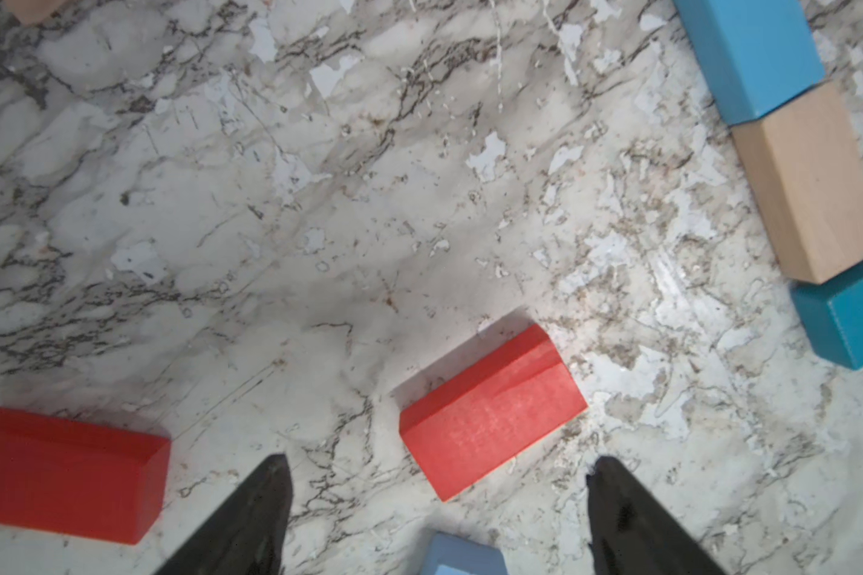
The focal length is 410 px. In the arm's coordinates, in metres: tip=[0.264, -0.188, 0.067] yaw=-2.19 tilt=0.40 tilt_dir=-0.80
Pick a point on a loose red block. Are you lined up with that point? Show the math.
Loose red block: pixel (492, 412)
Where the gripper would land: (425, 371)
Error right in the image ≈ 0.022 m
Error up in the image ≈ -0.007 m
Image right, in the arm's axes = (cos(yaw), sin(yaw)) = (cos(-2.19), sin(-2.19)) = (-0.580, -0.814)
Image up, in the arm's axes = (-sin(yaw), cos(yaw)) = (0.814, -0.580)
Move = error right * image right + error up * image up = 0.022 * (-0.580, -0.814) + (-0.007) * (0.814, -0.580) = (-0.018, -0.014) m
Target = tip + move = (0.264, -0.188) + (-0.018, -0.014) = (0.246, -0.202) m
Length of the move = sqrt((-0.018)^2 + (-0.014)^2) = 0.023 m
Lined up (within 0.02 m)? 0.023 >= 0.02, so no
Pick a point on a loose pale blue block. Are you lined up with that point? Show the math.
Loose pale blue block: pixel (460, 572)
Where the gripper would land: (425, 371)
Error right in the image ≈ 0.012 m
Error up in the image ≈ -0.063 m
Image right, in the arm's axes = (cos(yaw), sin(yaw)) = (cos(-2.19), sin(-2.19)) = (-0.580, -0.814)
Image up, in the arm's axes = (-sin(yaw), cos(yaw)) = (0.814, -0.580)
Move = error right * image right + error up * image up = 0.012 * (-0.580, -0.814) + (-0.063) * (0.814, -0.580) = (-0.058, 0.027) m
Target = tip + move = (0.264, -0.188) + (-0.058, 0.027) = (0.206, -0.161) m
Length of the move = sqrt((-0.058)^2 + 0.027^2) = 0.064 m
Lined up (within 0.02 m)? 0.064 >= 0.02, so no
